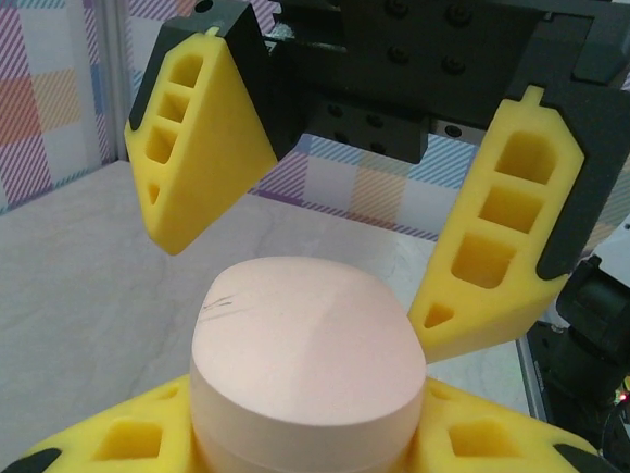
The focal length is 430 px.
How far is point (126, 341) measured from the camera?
0.423 meters

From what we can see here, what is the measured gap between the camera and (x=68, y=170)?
73.5 cm

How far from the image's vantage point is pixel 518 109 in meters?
0.091

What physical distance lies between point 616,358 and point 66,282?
57.4 cm

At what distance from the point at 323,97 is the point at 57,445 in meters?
0.133

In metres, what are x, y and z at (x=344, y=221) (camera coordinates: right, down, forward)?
(0.050, -0.026, 0.727)

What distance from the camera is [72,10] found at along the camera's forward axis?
0.668 m

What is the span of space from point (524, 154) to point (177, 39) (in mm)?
102

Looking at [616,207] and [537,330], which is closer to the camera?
[537,330]

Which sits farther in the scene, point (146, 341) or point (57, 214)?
point (57, 214)

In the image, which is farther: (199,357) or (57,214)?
(57,214)

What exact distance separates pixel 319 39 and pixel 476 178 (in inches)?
3.21

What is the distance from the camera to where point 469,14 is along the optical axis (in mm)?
106

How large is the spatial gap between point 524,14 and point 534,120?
0.093ft

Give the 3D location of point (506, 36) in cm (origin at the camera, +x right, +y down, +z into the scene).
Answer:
(4.7, -4.9, 10.6)

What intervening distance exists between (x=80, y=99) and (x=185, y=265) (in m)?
0.407

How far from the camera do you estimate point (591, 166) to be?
85 millimetres

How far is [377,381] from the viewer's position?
0.062 meters

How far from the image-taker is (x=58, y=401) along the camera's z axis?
1.159ft

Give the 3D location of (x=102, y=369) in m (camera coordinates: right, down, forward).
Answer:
(-0.199, 0.124, 0.389)

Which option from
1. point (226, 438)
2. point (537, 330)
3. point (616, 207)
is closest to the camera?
point (226, 438)

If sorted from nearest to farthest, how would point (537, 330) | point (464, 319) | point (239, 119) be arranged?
point (464, 319)
point (239, 119)
point (537, 330)

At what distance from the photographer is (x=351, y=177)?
0.759 meters
